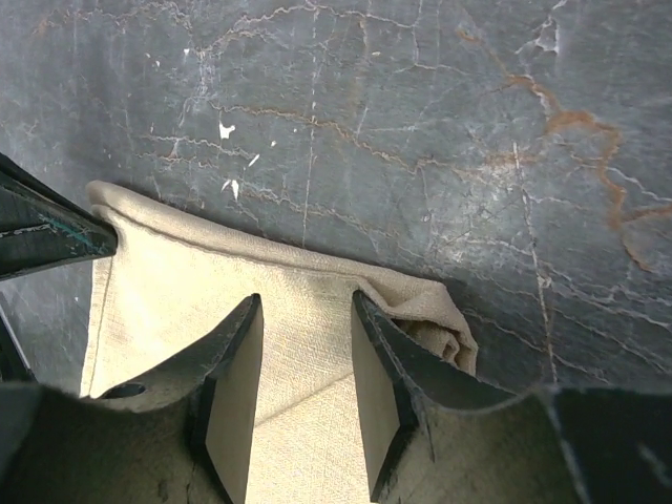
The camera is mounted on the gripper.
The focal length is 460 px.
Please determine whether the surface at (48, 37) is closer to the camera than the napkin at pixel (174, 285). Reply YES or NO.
NO

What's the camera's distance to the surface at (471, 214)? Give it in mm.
128 mm

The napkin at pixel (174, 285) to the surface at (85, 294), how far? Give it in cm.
14.2 cm

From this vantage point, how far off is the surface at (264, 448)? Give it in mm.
193 mm

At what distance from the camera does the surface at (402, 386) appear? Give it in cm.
7.8 cm

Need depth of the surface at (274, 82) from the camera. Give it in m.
0.171 m

